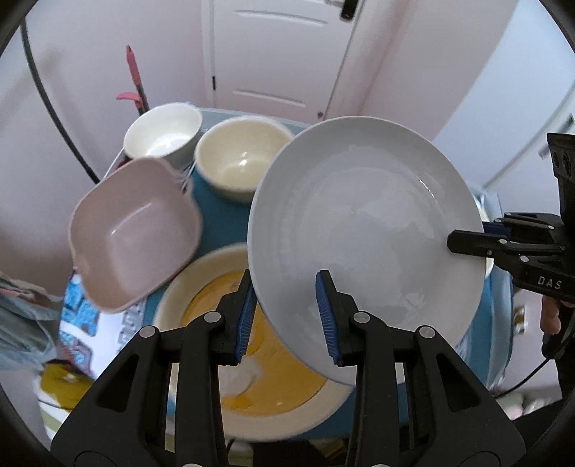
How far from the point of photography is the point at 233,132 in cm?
23.7

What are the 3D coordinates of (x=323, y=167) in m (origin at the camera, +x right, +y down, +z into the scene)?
(0.028, -0.038, 0.140)

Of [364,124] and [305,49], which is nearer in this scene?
[364,124]

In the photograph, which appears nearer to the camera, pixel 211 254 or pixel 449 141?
pixel 211 254

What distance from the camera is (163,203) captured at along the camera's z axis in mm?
222

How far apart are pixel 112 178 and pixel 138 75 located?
0.34 metres

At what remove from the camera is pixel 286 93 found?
3.409 feet

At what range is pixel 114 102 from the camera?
0.48 meters

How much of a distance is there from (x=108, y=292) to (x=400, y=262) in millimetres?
256

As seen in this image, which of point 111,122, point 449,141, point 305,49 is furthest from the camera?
point 305,49

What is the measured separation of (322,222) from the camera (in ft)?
0.45

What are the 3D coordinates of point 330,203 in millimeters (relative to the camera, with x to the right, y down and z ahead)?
(32, -14, 141)

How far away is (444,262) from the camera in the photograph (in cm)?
13.6

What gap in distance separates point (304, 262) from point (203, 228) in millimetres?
142

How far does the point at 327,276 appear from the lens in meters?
0.11

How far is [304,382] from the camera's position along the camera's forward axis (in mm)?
167

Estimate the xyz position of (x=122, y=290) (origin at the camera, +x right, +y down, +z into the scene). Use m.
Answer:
(-0.162, 0.067, 0.175)

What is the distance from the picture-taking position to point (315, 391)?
16.2 cm

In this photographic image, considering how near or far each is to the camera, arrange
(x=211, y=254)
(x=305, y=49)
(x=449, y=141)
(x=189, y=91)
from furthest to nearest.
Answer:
(x=189, y=91), (x=305, y=49), (x=449, y=141), (x=211, y=254)

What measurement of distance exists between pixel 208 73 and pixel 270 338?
1294 mm

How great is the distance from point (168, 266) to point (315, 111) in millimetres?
1177

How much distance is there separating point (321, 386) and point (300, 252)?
145 millimetres

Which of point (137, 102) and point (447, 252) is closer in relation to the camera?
point (447, 252)
